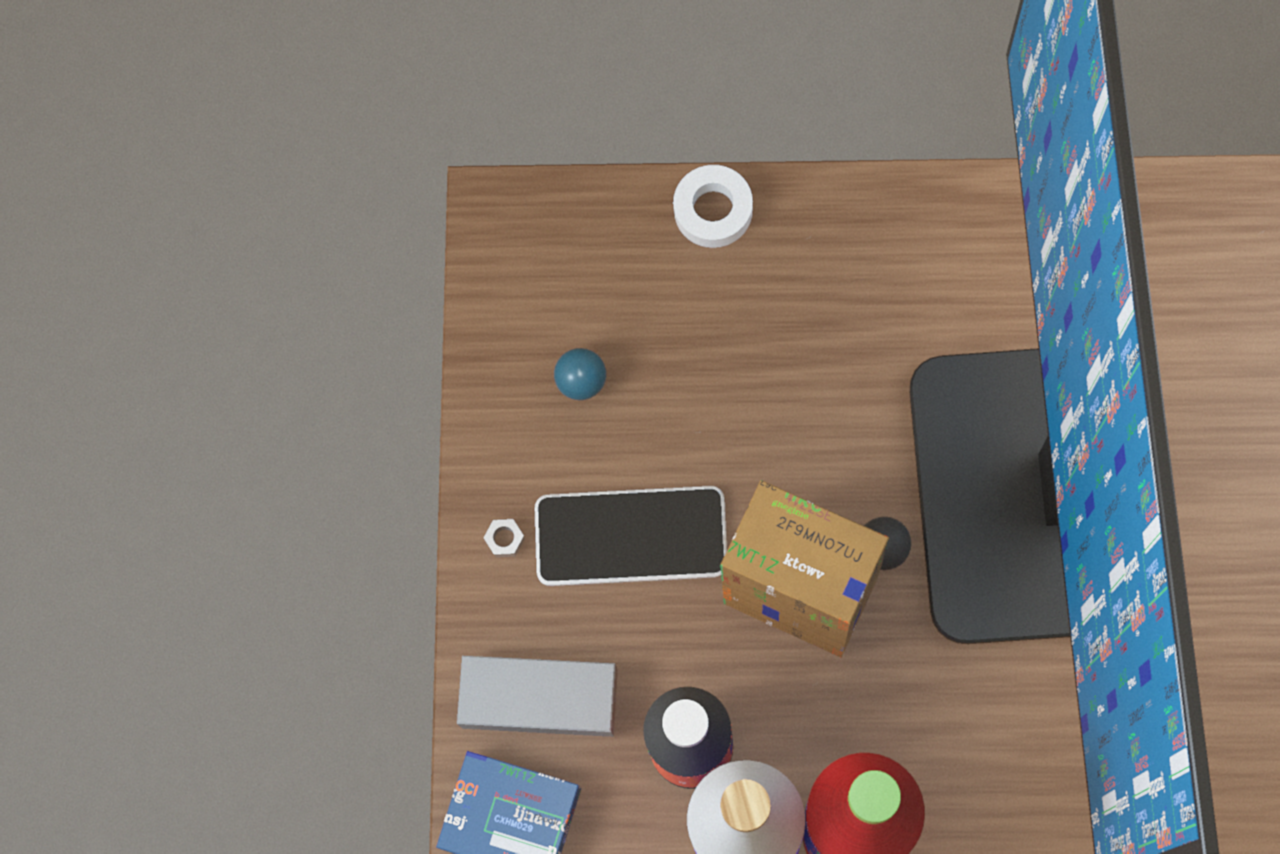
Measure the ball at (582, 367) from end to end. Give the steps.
Physical span ≈ 3.8 cm
Edges: (568, 397), (591, 351)
Apparent span = √((591 - 568)² + (397 - 351)²) = 51 px
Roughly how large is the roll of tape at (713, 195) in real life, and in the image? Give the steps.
Physical span ≈ 6.5 cm
Edges: (713, 165), (713, 246)
Apparent span = 246 - 165 = 81 px
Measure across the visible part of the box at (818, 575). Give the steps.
Physical span ≈ 9.9 cm
Edges: (734, 538), (867, 598)
Apparent span = √((867 - 734)² + (598 - 538)²) = 146 px
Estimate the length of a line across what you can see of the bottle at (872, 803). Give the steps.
Physical span ≈ 7.4 cm
Edges: (807, 803), (923, 803)
Apparent span = 923 - 807 = 116 px
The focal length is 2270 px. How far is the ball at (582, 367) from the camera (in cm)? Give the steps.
Distance from the camera = focal length × physical span / apparent span = 2270 × 3.8 / 51 = 169.1 cm
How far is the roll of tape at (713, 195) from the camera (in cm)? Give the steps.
Distance from the camera = focal length × physical span / apparent span = 2270 × 6.5 / 81 = 182.2 cm
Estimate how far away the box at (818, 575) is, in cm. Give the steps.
Distance from the camera = focal length × physical span / apparent span = 2270 × 9.9 / 146 = 153.9 cm
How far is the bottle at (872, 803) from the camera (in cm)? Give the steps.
Distance from the camera = focal length × physical span / apparent span = 2270 × 7.4 / 116 = 144.8 cm
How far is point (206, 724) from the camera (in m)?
2.53
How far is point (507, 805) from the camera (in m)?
1.63
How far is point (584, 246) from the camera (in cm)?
176.3
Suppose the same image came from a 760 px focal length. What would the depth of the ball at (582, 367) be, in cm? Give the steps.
Distance from the camera = focal length × physical span / apparent span = 760 × 3.8 / 51 = 56.6 cm
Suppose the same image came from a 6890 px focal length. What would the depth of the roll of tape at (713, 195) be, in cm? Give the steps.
Distance from the camera = focal length × physical span / apparent span = 6890 × 6.5 / 81 = 552.9 cm
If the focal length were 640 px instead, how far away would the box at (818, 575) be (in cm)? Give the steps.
Distance from the camera = focal length × physical span / apparent span = 640 × 9.9 / 146 = 43.4 cm
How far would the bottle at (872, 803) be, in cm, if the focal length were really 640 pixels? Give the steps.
Distance from the camera = focal length × physical span / apparent span = 640 × 7.4 / 116 = 40.8 cm
